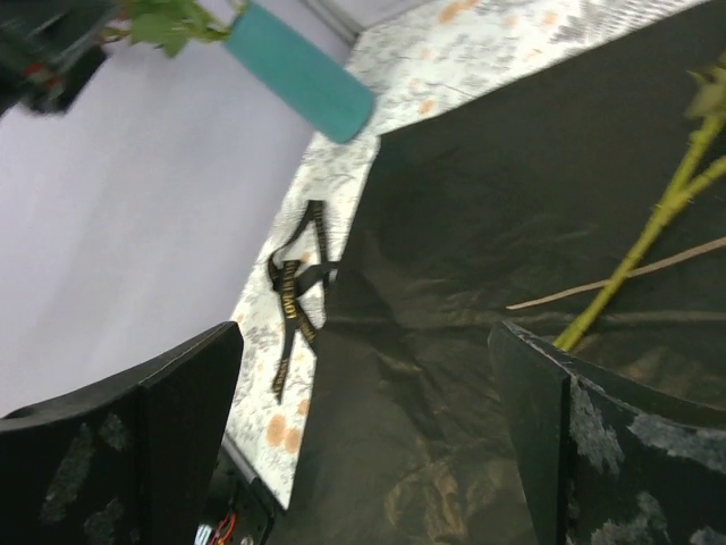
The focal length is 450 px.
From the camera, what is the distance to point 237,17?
1.798ft

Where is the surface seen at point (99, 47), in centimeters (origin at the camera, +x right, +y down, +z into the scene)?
(-26.9, -23.1, 44.0)

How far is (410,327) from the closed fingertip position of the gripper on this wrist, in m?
0.299

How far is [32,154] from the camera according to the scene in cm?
62.0

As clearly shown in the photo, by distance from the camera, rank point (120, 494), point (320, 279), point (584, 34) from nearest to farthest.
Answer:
1. point (120, 494)
2. point (584, 34)
3. point (320, 279)

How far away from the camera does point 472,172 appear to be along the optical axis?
46.4 cm

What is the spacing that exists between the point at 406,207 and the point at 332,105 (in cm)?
22.4

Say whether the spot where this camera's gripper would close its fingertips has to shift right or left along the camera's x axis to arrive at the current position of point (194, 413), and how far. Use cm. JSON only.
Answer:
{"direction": "left", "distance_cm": 4.1}

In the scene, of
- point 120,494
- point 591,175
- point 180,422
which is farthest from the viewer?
point 591,175

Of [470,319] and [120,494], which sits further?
[470,319]

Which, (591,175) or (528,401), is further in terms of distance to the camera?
(591,175)

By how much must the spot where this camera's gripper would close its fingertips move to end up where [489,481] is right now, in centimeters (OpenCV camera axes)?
(9.2, 13.3, 17.9)

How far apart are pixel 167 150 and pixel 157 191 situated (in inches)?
2.70

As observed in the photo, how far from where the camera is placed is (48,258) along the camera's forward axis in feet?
2.147

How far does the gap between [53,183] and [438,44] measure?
0.586 meters

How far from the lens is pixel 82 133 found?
2.128ft

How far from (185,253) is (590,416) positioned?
2.547 feet

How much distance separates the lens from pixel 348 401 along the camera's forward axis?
0.460m

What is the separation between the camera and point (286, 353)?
59.3 centimetres

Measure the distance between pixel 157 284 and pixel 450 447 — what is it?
59.1cm

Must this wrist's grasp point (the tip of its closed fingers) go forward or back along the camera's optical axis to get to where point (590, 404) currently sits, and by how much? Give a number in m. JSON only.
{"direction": "back", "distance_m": 0.066}

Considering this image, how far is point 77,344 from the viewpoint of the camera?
699mm

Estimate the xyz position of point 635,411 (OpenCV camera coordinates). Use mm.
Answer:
(45, 22, 74)

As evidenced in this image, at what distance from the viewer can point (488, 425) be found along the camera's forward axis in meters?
0.346

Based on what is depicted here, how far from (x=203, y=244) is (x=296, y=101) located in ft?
1.020

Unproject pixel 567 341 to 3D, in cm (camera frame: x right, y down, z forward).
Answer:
(14.5, 4.6, 32.1)

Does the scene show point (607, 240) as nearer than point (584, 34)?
Yes
